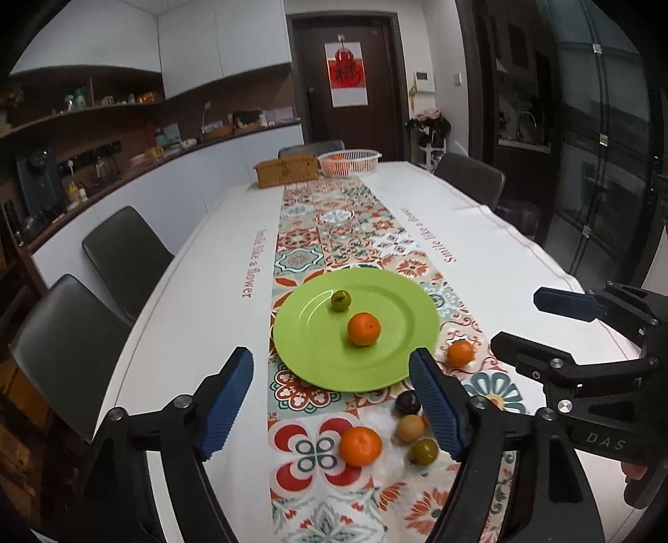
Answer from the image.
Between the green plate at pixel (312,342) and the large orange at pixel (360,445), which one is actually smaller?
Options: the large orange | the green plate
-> the large orange
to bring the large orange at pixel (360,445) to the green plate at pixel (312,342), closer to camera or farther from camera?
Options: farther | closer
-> farther
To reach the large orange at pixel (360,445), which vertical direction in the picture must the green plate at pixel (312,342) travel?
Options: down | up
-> down
